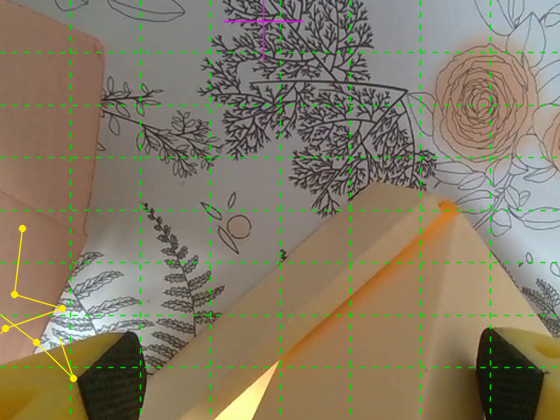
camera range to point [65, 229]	0.11 m
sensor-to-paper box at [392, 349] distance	0.09 m
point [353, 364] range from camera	0.10 m
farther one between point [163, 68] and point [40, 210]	point [163, 68]
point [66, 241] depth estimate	0.11 m
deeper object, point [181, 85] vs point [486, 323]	point [181, 85]
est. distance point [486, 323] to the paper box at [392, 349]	0.03 m
